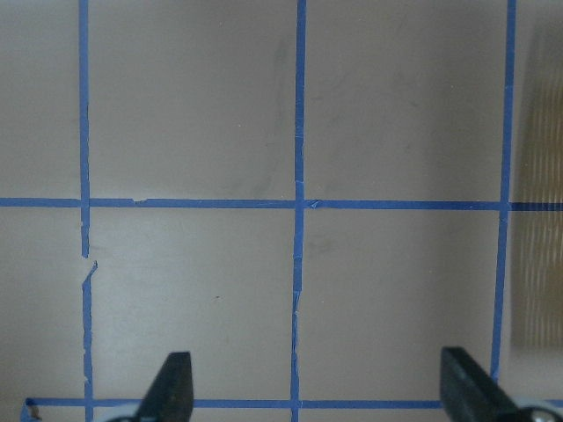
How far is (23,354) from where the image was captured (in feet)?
1.58

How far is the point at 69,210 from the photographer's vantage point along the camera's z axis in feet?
1.54

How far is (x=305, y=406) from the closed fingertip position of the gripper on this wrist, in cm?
37.5

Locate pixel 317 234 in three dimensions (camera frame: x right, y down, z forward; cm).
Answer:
(3.5, 3.0, 47.4)

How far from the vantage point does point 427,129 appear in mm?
467

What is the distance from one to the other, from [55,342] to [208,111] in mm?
327

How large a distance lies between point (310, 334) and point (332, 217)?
0.465 feet

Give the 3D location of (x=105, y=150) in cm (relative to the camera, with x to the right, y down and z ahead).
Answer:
(-20.8, -6.6, 46.5)

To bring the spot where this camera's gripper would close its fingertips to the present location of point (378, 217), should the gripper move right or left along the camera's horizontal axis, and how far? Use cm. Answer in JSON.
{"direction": "right", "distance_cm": 9.6}

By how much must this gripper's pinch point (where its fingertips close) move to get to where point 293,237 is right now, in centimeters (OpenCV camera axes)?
(-0.3, -2.6, 31.5)

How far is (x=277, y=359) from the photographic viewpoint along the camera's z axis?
48.4 centimetres

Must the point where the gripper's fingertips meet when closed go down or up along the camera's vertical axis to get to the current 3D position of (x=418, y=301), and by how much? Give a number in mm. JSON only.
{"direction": "down", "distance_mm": 51}

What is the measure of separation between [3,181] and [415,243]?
48.4cm

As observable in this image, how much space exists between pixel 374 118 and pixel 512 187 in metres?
0.18

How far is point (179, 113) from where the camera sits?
46.3cm

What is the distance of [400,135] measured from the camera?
467 mm

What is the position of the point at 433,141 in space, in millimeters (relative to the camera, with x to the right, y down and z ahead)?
(169, -77, 468)

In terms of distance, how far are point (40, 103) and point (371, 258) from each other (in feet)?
1.38

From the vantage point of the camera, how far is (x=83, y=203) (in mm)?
469

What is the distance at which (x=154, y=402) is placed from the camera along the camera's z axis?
111mm

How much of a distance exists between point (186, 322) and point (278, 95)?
28.6cm

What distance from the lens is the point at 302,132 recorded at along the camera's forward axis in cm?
46.6
